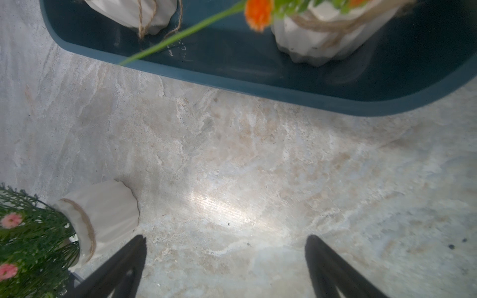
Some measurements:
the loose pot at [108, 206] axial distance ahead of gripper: 10.6 centimeters
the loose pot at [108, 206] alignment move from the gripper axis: left by 16.4 centimeters, down by 7.7 centimeters
